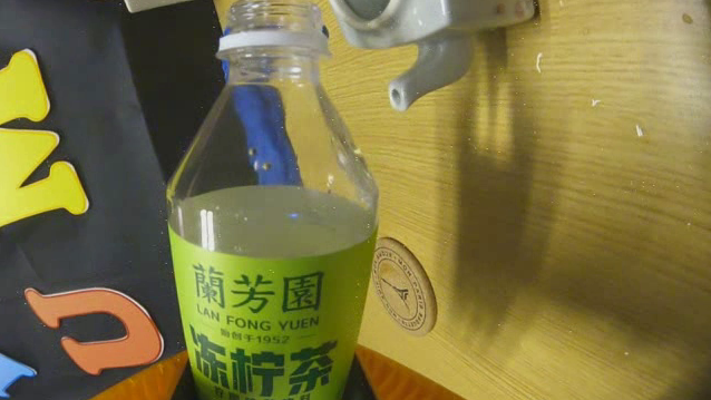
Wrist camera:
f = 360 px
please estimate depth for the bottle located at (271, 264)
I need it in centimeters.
7.6 cm or so.

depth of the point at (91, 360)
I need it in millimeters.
Somewhere near 600 mm.

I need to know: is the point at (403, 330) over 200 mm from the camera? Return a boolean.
True

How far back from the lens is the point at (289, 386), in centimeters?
Its depth is about 9.0 cm.

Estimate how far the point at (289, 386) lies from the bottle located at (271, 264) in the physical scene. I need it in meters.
Somewhere around 0.047 m.

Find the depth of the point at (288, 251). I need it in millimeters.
Somewhere near 77 mm.

